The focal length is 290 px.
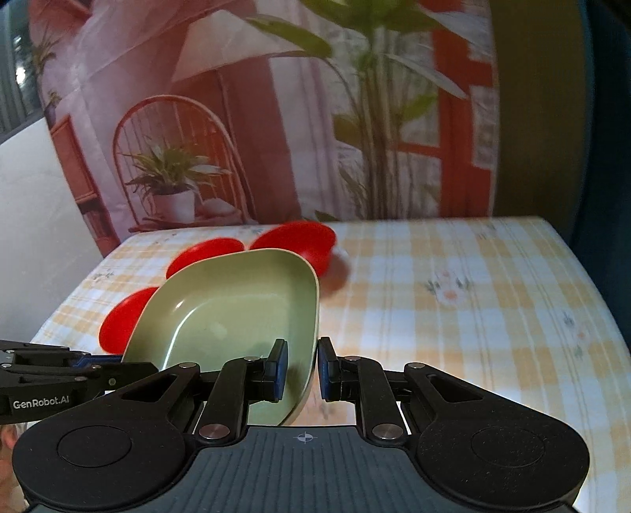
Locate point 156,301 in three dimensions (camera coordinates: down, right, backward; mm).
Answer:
(20, -109, -203)

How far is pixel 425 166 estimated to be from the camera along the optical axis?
47.4 centimetres

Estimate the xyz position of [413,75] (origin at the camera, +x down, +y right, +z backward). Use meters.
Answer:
(-0.331, 0.186, -0.381)

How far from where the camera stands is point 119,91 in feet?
1.718

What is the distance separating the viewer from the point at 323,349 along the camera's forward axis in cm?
11.6

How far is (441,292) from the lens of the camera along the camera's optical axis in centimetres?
33.2

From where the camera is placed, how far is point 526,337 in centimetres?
24.7

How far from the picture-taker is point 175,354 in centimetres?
18.8

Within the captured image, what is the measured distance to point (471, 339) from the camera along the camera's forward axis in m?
0.268

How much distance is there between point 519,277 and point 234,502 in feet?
1.361

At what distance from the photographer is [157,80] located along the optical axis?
19.41 inches

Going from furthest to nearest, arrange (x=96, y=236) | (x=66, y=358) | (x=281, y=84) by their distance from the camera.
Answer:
(x=96, y=236), (x=281, y=84), (x=66, y=358)

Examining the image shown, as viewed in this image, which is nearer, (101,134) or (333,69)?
(333,69)

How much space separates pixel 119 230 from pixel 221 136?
0.544m

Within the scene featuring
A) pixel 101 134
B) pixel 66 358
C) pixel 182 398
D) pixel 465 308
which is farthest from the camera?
pixel 101 134

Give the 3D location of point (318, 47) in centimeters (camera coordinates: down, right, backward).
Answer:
(-38.9, 3.0, -39.4)

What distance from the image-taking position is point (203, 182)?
0.642 metres

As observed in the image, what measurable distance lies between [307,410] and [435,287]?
0.708 ft

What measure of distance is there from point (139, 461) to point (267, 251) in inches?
6.74

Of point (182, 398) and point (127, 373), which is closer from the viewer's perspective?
point (182, 398)

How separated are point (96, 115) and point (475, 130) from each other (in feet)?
2.987

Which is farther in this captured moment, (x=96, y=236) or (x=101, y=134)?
(x=96, y=236)

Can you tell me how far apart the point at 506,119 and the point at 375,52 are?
0.257m
